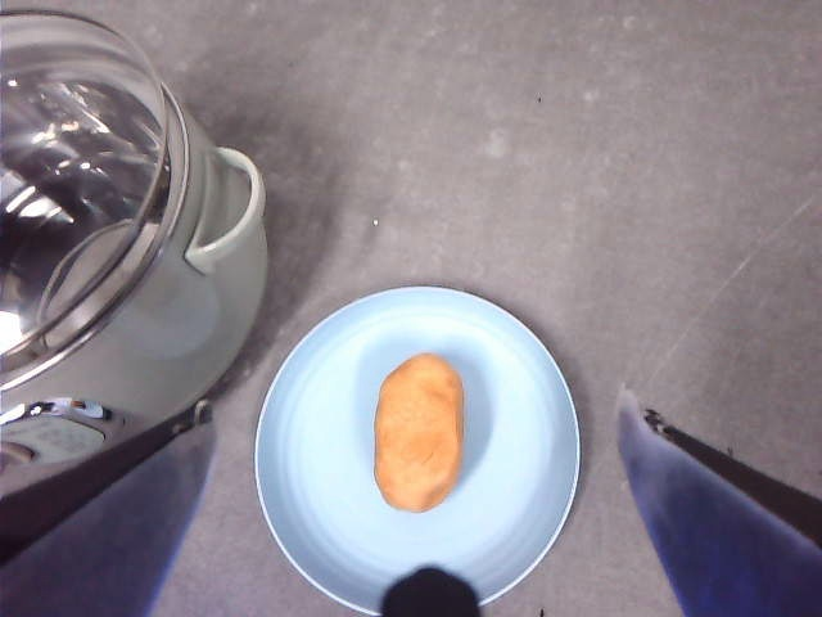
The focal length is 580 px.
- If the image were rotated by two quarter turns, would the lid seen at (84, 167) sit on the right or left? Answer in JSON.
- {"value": "right"}
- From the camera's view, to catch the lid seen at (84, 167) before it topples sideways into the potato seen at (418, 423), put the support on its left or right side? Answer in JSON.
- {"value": "right"}
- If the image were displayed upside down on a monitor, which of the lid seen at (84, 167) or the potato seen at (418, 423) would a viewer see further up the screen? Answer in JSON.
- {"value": "the potato"}
